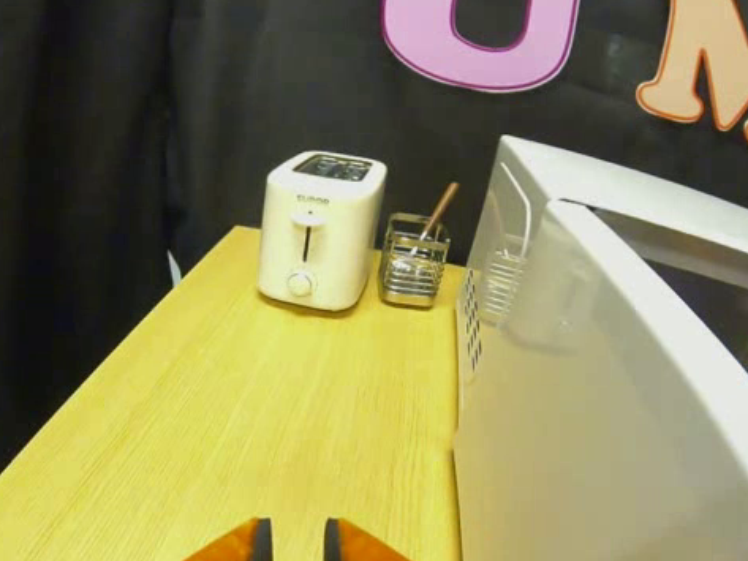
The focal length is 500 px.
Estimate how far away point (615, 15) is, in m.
0.48
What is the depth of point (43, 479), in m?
0.31
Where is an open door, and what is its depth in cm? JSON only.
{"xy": [641, 485], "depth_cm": 13.3}
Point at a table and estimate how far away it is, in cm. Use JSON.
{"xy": [211, 408], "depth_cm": 41.3}
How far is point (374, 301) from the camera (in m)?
0.63
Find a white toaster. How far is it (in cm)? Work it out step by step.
Location: (321, 228)
Edges: (262, 221), (373, 239)
Apparent size = √((373 - 262)² + (239 - 221)²) = 112 px
True size ≈ 12.4 cm
Distance from the camera = focal length × true size / apparent size = 500 × 12.4 / 112 = 55.4 cm
